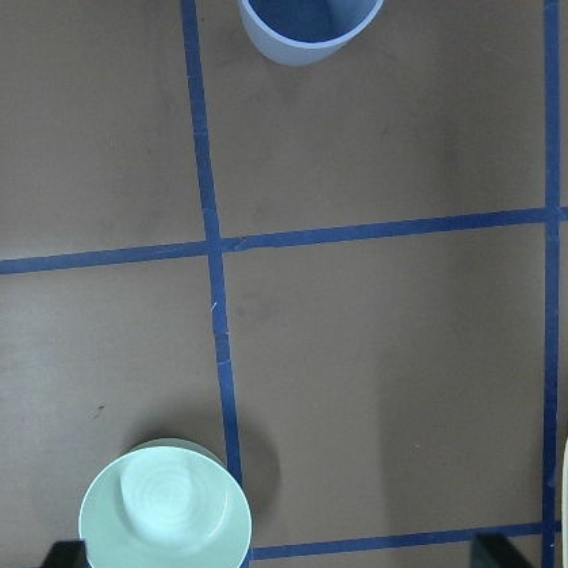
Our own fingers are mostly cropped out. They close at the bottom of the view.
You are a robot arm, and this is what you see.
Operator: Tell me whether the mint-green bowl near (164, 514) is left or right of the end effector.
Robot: left
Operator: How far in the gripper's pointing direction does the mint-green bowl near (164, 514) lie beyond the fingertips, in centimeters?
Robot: 30.2 cm
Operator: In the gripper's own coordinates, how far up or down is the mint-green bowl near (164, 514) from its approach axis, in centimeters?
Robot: down: 12.0 cm
